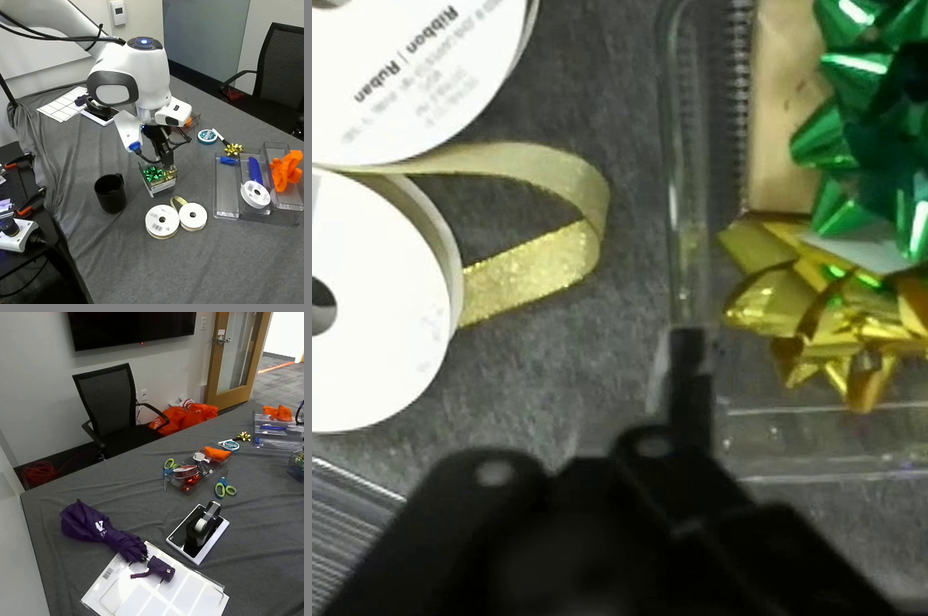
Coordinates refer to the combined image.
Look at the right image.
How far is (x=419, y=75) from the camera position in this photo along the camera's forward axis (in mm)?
254

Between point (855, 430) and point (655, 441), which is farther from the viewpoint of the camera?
point (855, 430)

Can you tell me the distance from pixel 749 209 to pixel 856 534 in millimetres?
157

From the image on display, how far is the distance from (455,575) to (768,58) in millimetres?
140

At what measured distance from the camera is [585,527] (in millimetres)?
115

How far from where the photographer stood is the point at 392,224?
10.84 inches

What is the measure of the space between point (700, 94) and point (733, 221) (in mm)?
29

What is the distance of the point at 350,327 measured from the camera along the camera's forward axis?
0.291 meters

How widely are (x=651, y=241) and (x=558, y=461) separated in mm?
82

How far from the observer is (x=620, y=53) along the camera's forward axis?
10.45 inches

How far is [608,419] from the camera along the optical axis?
31.6 centimetres

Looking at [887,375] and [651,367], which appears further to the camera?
[651,367]

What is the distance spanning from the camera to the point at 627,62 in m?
0.266

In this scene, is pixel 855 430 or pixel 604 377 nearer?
pixel 855 430

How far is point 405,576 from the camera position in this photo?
3.90 inches

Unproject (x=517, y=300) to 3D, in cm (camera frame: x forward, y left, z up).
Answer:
(29.8, 3.0, 0.3)

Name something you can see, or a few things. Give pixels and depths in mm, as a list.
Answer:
- yellow-gold gift bow (863,321): 205 mm

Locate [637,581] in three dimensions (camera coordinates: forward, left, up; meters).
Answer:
(0.118, -0.002, -0.032)
